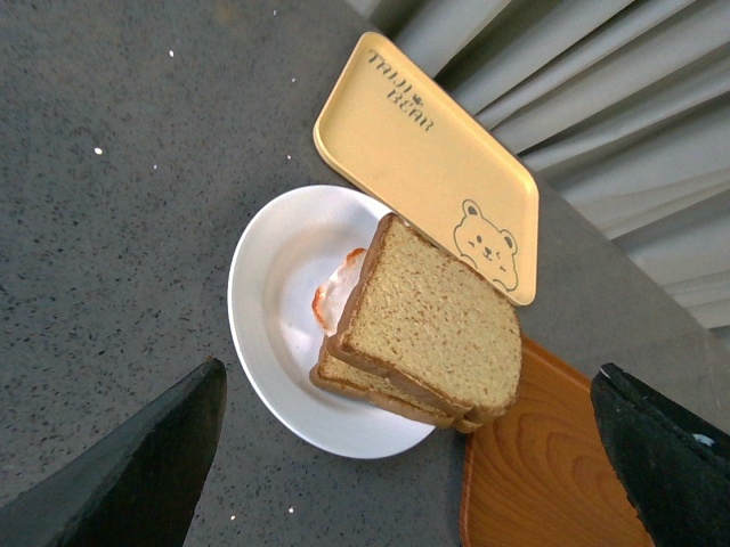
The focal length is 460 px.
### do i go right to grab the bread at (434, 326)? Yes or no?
Yes

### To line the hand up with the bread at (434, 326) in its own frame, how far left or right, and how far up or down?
Right: 39mm / down: 114mm

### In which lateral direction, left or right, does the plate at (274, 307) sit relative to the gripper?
Left

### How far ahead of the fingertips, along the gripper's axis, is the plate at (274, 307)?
185mm

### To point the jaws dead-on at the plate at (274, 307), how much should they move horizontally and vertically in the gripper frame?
Left: 70mm / down: 104mm

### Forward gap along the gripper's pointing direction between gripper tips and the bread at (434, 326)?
177mm

